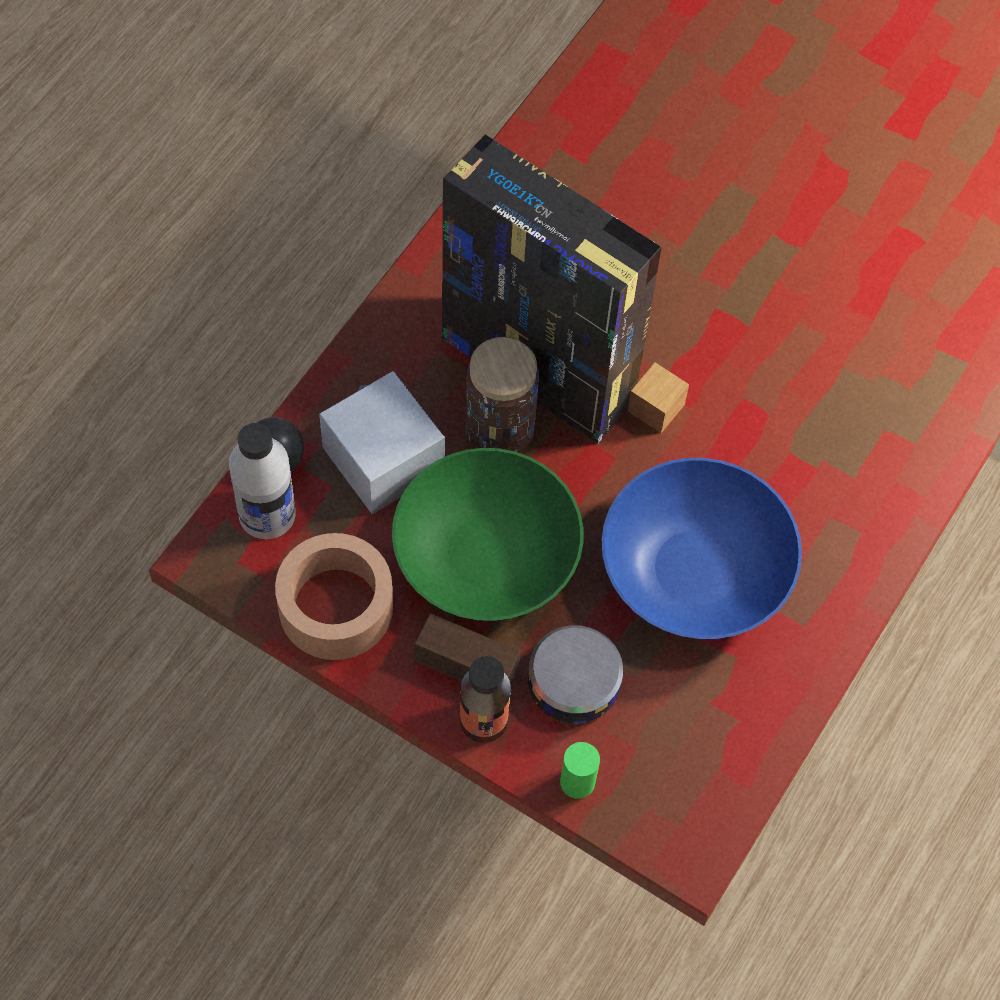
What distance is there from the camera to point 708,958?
2.67 metres

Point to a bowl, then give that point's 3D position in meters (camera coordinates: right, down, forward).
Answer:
(487, 534), at (-0.012, 0.033, 1.942)

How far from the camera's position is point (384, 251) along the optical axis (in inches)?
123.72

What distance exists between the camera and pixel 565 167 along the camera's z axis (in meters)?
2.14

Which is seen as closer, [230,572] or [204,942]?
[230,572]

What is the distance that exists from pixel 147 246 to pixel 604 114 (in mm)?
1161

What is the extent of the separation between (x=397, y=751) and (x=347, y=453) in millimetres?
956

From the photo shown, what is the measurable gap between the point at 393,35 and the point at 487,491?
1571 mm

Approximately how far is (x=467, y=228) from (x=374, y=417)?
20.4cm

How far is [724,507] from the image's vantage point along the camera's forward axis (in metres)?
1.95

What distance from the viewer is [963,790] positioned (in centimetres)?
278.2

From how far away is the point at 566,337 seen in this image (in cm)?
187.2

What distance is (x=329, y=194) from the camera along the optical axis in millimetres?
3187

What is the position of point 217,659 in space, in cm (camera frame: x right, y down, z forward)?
(-38.9, 21.9, 283.6)

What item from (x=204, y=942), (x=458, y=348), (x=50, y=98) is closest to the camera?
(x=458, y=348)

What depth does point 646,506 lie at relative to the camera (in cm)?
193.9

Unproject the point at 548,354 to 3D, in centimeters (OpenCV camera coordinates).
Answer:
(4.5, -13.5, 192.0)

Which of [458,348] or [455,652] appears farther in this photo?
[458,348]
